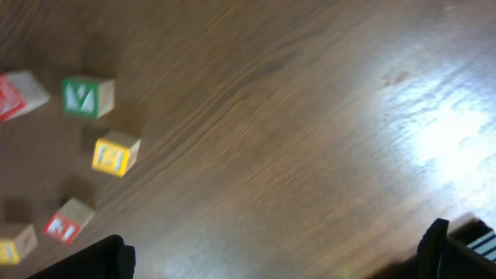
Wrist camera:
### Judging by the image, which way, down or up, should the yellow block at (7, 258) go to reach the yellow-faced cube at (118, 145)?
up

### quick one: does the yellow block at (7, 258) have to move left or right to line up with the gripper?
right

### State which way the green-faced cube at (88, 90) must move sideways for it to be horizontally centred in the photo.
right

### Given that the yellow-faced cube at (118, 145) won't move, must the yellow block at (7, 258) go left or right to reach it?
right

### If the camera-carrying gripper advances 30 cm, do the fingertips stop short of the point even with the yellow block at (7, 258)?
No.

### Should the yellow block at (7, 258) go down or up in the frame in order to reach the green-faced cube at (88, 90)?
up

